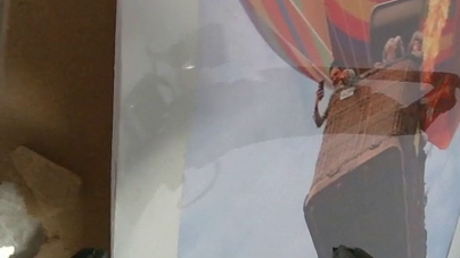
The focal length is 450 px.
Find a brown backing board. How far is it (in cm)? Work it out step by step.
Location: (58, 51)
Endpoints: (4, 42), (114, 45)
Size in the image = √((114 - 4)² + (45 - 42)²) = 110 px
Actual size ≈ 2.7 cm
Depth = focal length · actual size / size in the image = 450 · 2.7 / 110 = 11.0 cm
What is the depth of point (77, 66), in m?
0.112
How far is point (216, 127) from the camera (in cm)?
14.0
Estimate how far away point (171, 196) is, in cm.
13.6
